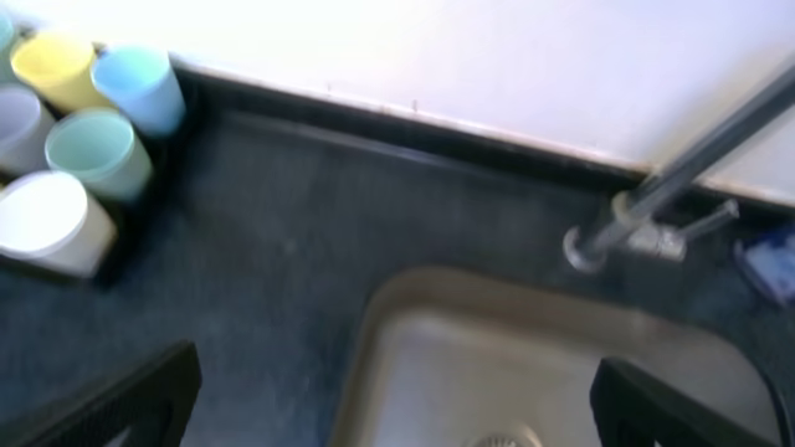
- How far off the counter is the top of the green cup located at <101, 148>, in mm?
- Its top is 85 mm up.
